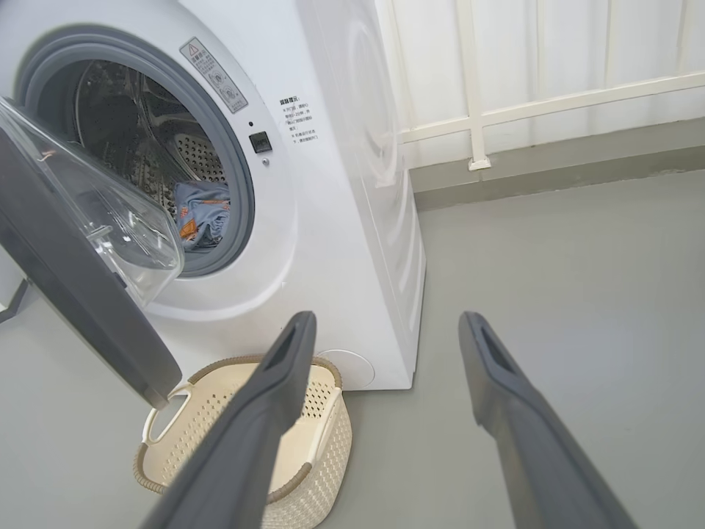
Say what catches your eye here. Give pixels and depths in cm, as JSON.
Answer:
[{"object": "rail", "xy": [640, 92], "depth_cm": 89.5}, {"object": "white panelled wall", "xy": [568, 44], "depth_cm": 89.1}]

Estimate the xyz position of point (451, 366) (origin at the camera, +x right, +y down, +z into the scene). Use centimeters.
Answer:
(17.0, 17.6, 60.3)

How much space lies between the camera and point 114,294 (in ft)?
0.865

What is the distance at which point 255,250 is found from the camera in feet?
1.652

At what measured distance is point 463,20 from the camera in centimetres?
87.6

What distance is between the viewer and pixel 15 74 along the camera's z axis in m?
0.417

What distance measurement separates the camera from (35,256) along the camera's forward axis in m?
0.225

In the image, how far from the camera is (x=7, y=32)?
390 millimetres

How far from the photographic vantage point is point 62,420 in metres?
0.812

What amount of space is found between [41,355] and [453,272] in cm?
121.5

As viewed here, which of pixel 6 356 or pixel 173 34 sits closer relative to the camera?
pixel 173 34

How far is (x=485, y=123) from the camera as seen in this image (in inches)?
39.21

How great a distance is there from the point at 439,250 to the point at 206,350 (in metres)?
0.584

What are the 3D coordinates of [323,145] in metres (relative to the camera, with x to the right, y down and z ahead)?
(-0.030, -0.125, 0.380)

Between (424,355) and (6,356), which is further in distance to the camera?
(6,356)

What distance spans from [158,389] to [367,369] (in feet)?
1.079

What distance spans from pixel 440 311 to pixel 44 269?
628 mm

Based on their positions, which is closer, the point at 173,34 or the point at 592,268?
the point at 173,34
